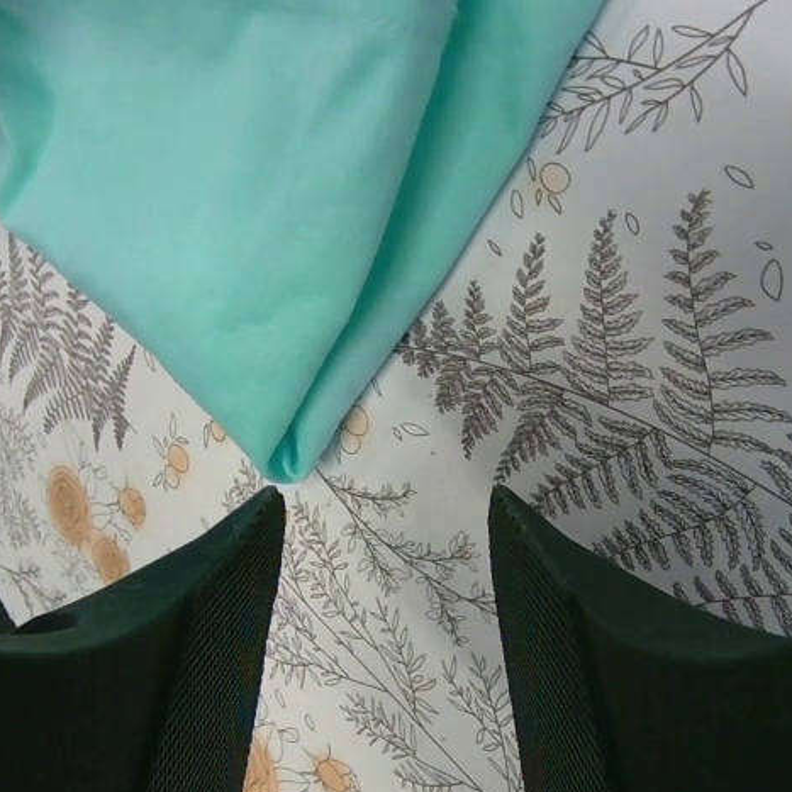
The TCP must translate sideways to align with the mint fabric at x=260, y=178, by 0.03 metres left.
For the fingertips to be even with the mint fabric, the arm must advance 0.08 metres.
